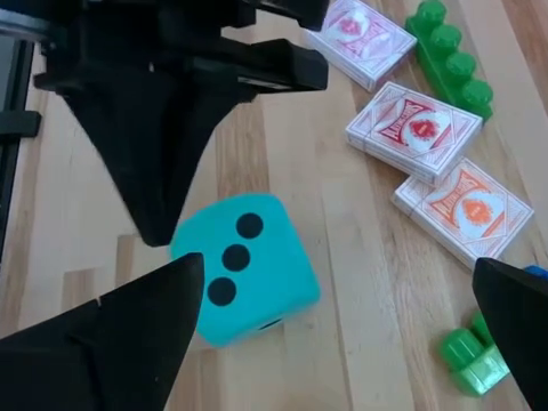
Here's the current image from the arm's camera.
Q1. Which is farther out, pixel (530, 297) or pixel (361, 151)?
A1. Pixel (361, 151) is further away.

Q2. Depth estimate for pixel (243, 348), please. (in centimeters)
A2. Approximately 28.4 centimetres.

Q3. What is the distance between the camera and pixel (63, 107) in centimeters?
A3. It's 38.0 centimetres away.

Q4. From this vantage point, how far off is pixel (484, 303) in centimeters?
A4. Around 9.6 centimetres.

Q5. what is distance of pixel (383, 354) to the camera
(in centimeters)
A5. 27.1 centimetres or so.

